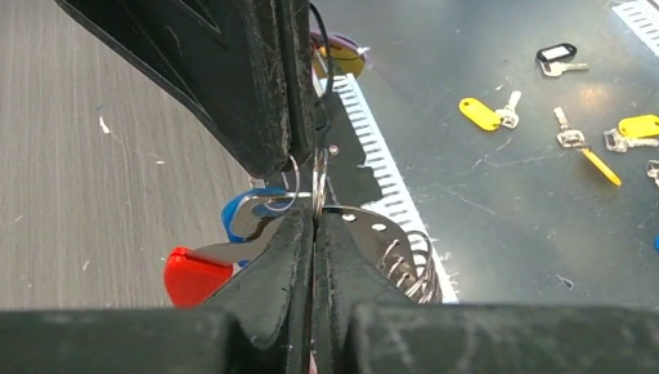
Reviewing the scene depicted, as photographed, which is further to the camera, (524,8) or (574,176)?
(524,8)

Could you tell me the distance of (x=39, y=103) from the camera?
622 millimetres

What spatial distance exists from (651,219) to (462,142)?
0.599ft

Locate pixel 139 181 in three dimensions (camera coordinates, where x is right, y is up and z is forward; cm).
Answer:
(-19.0, 0.6, 55.4)

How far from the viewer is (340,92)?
610 millimetres

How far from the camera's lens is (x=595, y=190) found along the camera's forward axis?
52.7cm

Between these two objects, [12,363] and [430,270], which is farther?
[430,270]

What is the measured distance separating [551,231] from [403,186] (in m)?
0.14

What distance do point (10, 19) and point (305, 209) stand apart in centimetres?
74.0

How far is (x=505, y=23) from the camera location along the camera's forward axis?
2.171ft

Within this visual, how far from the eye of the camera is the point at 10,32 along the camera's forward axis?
0.69 metres

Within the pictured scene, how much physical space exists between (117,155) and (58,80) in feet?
0.49

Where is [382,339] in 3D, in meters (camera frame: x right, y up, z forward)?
(0.003, -0.009, 0.034)

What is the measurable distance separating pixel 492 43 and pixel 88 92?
18.60 inches

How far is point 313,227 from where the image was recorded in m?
0.13

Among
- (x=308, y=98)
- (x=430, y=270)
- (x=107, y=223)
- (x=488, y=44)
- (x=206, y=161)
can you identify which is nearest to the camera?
(x=308, y=98)

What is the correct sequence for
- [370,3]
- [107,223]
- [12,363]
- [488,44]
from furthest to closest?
[370,3]
[488,44]
[107,223]
[12,363]

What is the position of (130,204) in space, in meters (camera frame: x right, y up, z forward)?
(-0.194, -0.017, 0.540)

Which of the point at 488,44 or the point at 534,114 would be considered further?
the point at 488,44

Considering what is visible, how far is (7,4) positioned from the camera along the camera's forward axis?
0.73m

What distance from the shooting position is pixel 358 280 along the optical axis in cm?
9.4

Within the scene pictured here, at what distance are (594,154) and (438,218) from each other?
17.2 centimetres

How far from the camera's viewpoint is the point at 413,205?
0.53 m
